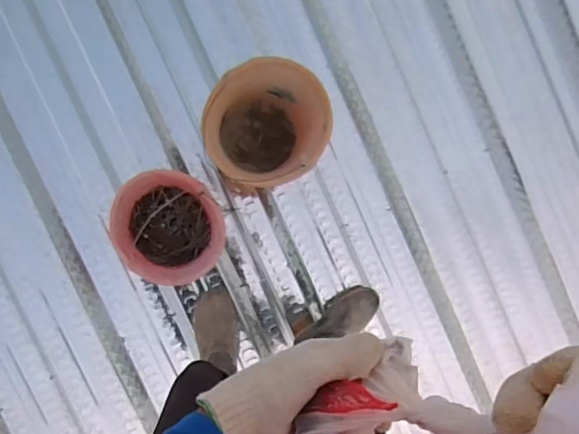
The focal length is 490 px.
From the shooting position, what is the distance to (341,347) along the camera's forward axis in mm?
397

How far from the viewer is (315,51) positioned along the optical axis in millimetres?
1342

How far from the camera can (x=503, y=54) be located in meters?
1.398

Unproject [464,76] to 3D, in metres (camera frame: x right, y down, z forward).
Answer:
(0.487, -0.390, 1.389)

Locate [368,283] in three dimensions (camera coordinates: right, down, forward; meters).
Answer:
(0.217, 0.183, 1.350)

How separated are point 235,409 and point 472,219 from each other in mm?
1194

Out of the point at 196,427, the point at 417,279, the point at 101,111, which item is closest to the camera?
the point at 196,427

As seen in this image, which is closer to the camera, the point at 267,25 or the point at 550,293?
the point at 267,25

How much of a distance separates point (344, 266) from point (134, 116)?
0.658m

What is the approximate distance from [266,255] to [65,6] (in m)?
0.784

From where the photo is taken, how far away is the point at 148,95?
1.247 m

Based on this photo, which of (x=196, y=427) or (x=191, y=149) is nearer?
(x=196, y=427)

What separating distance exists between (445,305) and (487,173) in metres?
0.397

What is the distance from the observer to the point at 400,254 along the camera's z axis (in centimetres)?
137.1

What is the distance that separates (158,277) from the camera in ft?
3.489

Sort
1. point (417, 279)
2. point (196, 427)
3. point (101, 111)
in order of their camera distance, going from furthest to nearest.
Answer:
1. point (417, 279)
2. point (101, 111)
3. point (196, 427)

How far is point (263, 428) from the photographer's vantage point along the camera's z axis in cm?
39.8

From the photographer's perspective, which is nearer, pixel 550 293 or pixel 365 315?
pixel 365 315

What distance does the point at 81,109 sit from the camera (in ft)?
3.963

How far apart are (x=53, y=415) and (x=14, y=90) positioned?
2.656 feet

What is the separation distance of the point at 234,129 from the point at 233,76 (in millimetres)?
201

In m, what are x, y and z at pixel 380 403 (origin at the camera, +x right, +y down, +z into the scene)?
(0.065, 0.134, 0.352)

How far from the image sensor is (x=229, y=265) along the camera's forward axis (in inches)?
51.13
